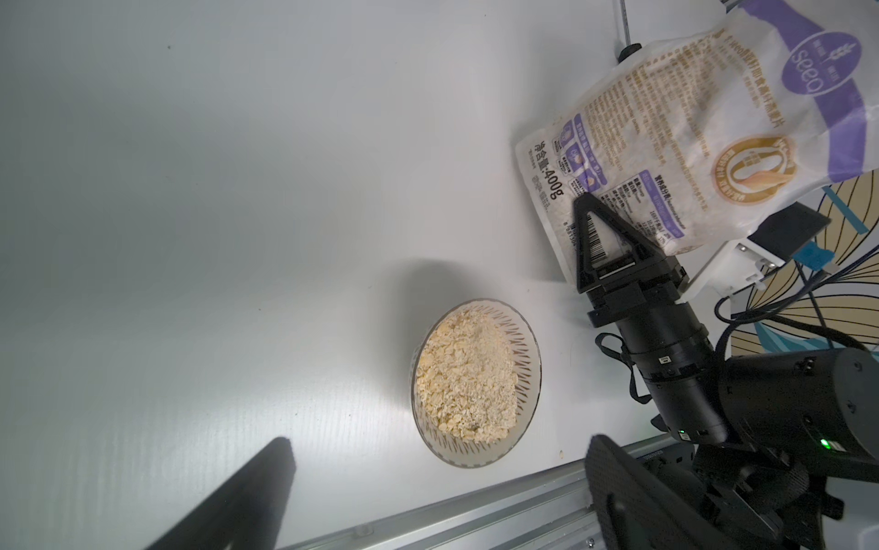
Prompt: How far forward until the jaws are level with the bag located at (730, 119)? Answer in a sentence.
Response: I'd say 16.4 centimeters.

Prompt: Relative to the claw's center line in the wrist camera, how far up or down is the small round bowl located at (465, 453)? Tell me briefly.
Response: 12.4 centimeters down in the wrist view.

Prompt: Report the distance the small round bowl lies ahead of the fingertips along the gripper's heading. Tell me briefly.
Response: Still 8.4 centimeters.

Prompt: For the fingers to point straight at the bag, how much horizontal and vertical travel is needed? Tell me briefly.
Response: 19.6 centimeters right and 8.2 centimeters up in the gripper frame.

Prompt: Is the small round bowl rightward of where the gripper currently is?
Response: yes

